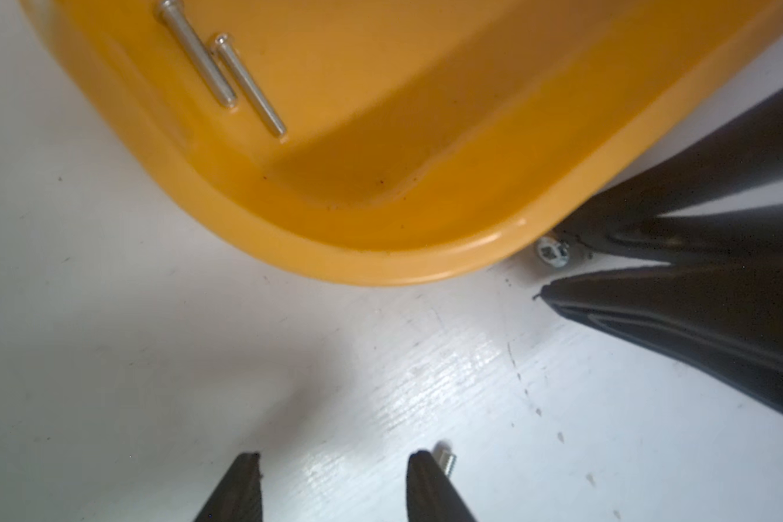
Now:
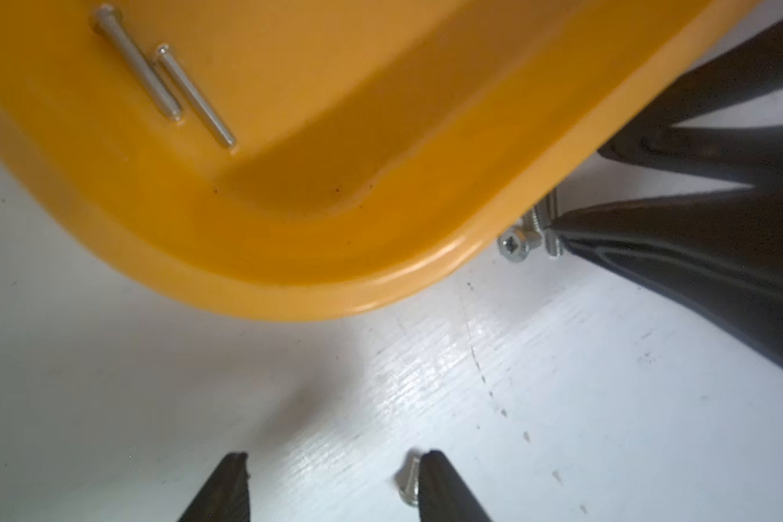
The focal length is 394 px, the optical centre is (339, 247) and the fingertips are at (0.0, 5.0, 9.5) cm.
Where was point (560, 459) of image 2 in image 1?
[594, 461]
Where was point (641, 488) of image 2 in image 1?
[675, 496]
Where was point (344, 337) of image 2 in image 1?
[384, 327]
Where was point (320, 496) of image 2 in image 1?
[353, 487]
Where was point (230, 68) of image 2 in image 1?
[283, 61]
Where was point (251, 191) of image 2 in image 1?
[298, 179]
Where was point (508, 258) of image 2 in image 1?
[544, 262]
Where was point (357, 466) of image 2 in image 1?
[390, 458]
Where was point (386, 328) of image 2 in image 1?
[424, 320]
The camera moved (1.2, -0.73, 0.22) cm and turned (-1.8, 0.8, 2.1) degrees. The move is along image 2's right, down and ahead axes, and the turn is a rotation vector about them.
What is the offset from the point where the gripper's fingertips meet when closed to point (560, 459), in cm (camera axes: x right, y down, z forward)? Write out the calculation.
Match in image 1: (594, 461)
Lens distortion: small
Without the rotation = (594, 461) rotated by (1.8, -0.8, -2.1) degrees = (590, 434)
Disparity in x = 590 − 560 = 30 px
Pixels from centre = 590 − 339 = 251 px
Depth = (focal length × move right − pixels from centre × move ahead) / disparity = (394 × 1.2 − 251 × 0.22) / 30 = (472.8 − 55.22) / 30 = 417.58 / 30 = 13.9 cm
Right of the camera ≈ 7.8 cm
Down from the camera ≈ 7.0 cm
From the fingertips = (right, down, depth) − fingertips = (7.8, 7.0, 13.9) − (0.0, 5.0, 9.5) = (7.8, 2.0, 4.4) cm
Between the fingers? no
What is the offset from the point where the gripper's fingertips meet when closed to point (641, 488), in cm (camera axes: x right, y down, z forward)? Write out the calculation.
Match in image 1: (675, 496)
Lens distortion: small
Without the rotation = (675, 496) rotated by (1.8, -0.8, -2.1) degrees = (668, 464)
Disparity in x = 668 − 641 = 27 px
Pixels from centre = 668 − 339 = 329 px
Depth = (focal length × move right − pixels from centre × move ahead) / disparity = (394 × 1.2 − 329 × 0.22) / 27 = (472.8 − 72.38) / 27 = 400.42 / 27 = 14.8 cm
Right of the camera ≈ 11.4 cm
Down from the camera ≈ 8.5 cm
From the fingertips = (right, down, depth) − fingertips = (11.4, 8.5, 14.8) − (0.0, 5.0, 9.5) = (11.4, 3.5, 5.3) cm
Between the fingers? no
